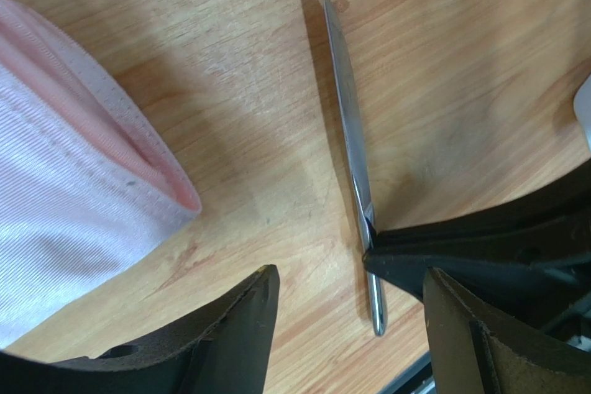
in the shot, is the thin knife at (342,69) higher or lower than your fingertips Higher.
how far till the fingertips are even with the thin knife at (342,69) 6.2cm.
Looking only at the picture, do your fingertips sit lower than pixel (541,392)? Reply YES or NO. NO.
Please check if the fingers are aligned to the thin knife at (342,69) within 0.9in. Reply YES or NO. NO.
